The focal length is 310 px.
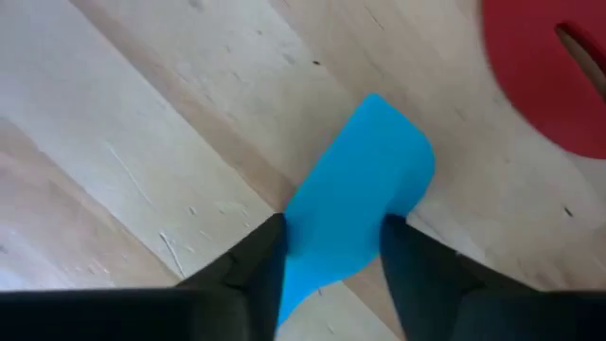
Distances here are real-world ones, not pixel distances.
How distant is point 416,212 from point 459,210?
0.016 meters

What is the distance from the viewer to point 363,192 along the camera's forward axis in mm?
103

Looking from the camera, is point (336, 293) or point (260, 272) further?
point (336, 293)

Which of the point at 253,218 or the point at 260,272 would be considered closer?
the point at 260,272

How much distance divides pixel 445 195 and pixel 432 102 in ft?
0.110

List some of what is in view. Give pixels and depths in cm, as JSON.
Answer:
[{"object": "teal-blue spatula", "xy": [365, 175], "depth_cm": 10.2}]

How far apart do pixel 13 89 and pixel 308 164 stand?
0.102m

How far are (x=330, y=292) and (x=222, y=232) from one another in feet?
0.153

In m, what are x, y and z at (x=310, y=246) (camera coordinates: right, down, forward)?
(0.001, 0.026, 0.107)

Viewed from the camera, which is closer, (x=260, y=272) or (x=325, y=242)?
(x=260, y=272)

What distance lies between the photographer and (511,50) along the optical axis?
0.305ft

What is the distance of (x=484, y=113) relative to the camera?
10.3 centimetres

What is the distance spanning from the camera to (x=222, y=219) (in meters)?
0.114

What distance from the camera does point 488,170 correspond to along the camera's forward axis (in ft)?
0.353

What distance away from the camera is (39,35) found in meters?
0.097

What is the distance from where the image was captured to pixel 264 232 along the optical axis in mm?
89

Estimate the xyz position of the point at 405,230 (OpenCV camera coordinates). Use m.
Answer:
(0.029, 0.017, 0.090)

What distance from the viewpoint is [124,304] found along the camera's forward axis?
0.116 ft
